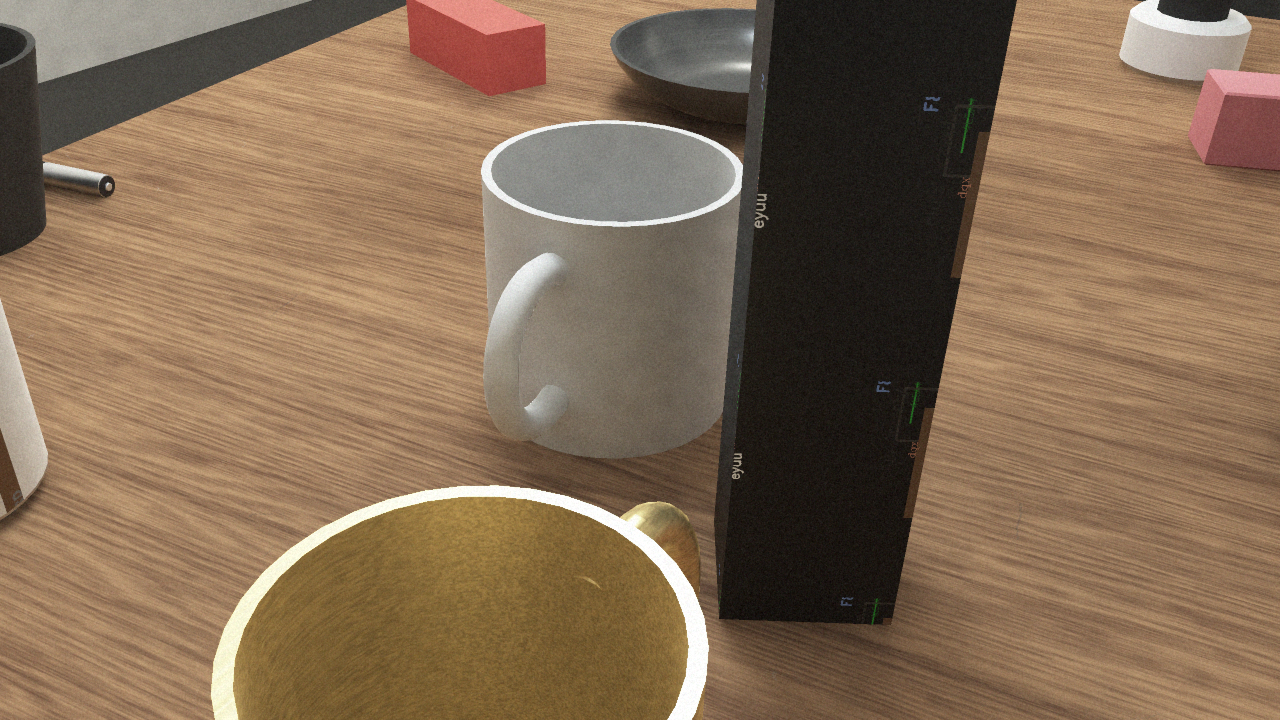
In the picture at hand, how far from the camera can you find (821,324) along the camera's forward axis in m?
0.263

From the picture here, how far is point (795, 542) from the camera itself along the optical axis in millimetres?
298

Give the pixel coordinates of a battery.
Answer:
(78, 180)

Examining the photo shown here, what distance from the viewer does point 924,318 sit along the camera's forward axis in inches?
10.29

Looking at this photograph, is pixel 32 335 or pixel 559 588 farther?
pixel 32 335

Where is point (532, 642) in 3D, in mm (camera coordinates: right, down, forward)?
(-21, 55, 224)

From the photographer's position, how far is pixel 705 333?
36.3 centimetres

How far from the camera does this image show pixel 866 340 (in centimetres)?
26.5

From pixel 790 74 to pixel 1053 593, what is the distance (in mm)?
178

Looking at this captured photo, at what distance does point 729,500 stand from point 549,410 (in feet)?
0.271

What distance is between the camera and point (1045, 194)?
22.01 inches

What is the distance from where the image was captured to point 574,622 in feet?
0.713

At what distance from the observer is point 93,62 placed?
2989 millimetres

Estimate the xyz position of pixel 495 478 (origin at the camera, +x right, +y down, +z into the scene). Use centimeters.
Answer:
(-4.5, 3.7, 36.3)

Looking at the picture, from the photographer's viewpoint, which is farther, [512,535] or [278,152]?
[278,152]

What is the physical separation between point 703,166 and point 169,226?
253 millimetres

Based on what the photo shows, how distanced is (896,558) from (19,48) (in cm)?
41.2
